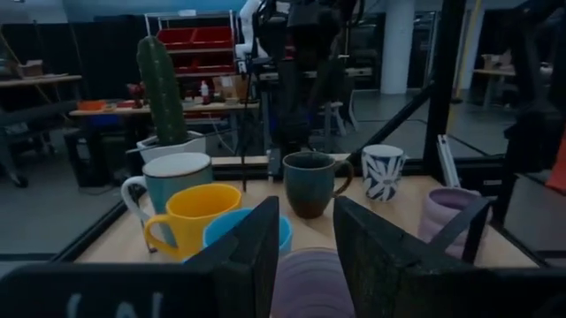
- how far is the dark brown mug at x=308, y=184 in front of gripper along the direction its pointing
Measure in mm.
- approximately 374 mm
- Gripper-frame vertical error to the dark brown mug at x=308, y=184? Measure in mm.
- down 158 mm
